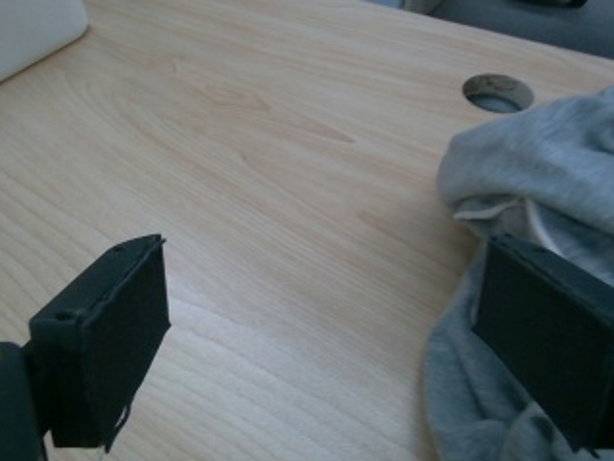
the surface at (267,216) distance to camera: 24.6 centimetres
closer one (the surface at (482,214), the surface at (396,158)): The surface at (482,214)
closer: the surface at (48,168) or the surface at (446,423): The surface at (446,423)
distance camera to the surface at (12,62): 34.1 centimetres
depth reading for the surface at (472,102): 31.2 centimetres
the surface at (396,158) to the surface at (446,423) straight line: 16.4 centimetres
